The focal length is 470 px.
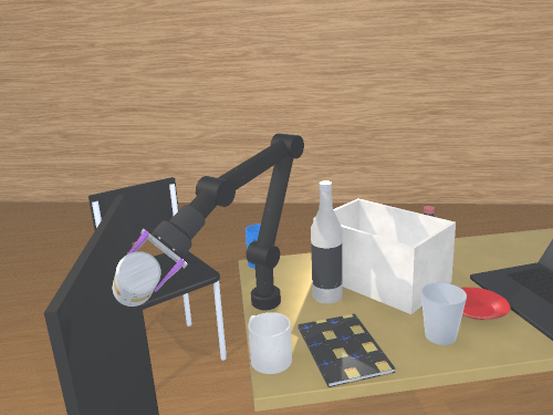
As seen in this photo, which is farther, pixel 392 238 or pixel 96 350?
pixel 392 238

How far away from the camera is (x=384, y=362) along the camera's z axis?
94.8 cm

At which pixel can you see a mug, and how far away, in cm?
[270, 348], 92.7 cm

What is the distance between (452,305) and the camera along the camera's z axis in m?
0.957

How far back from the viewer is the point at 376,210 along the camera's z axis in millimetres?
1346

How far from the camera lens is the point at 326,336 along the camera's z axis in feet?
3.400

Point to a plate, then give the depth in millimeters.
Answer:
(484,304), 1131 millimeters

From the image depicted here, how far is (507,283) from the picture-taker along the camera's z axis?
1.201 m

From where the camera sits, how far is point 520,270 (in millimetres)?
1262

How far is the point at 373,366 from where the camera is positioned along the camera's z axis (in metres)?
0.938

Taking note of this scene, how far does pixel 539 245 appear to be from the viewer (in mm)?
1426

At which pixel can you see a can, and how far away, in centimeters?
(136, 278), 80.9 centimeters

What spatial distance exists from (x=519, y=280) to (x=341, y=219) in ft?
1.576

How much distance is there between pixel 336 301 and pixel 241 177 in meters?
0.410

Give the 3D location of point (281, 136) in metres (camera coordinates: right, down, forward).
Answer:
(0.012, -0.172, 1.139)

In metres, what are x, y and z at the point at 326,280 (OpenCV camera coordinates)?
(0.123, 0.177, 1.158)

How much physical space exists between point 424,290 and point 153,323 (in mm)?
2008

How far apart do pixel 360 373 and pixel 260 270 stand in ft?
1.125
